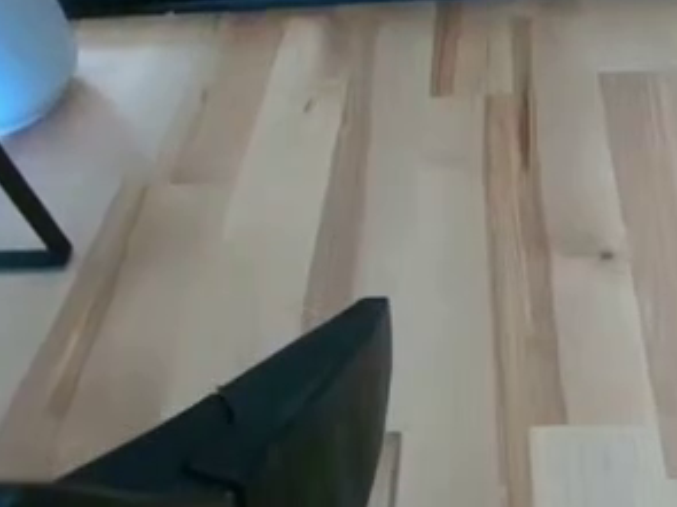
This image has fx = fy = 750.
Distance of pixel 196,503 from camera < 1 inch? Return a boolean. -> false
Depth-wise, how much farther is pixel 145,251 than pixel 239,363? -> The range offset of pixel 145,251 beyond pixel 239,363 is 1.9 inches.
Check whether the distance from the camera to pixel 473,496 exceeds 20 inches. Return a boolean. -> false
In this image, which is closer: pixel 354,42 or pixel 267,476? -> For pixel 354,42 versus pixel 267,476, closer to the camera is pixel 267,476.
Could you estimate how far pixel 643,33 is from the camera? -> From the viewpoint of this photo, pixel 643,33 is 14.9 inches away.
